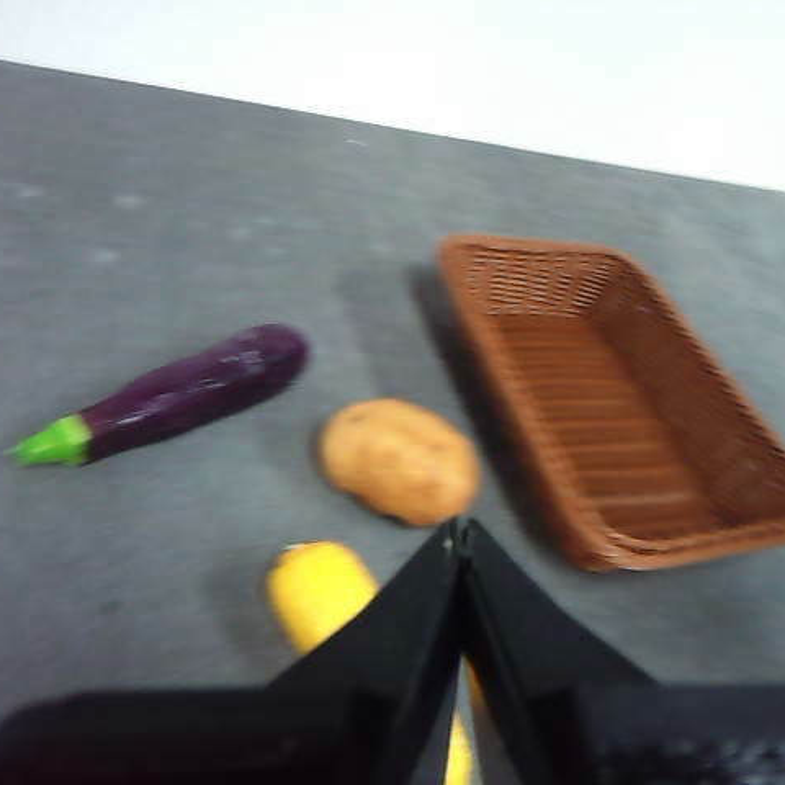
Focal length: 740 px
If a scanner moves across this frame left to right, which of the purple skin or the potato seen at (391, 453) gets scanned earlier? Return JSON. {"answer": "the purple skin"}
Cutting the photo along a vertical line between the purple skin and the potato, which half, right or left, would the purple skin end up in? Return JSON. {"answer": "left"}
